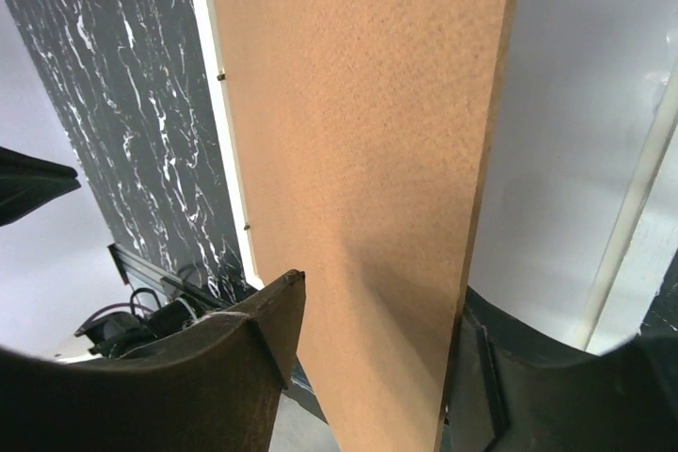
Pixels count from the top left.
Question: Please say distance from gripper finger tip until the board at 363,79.
Answer: about 68 mm

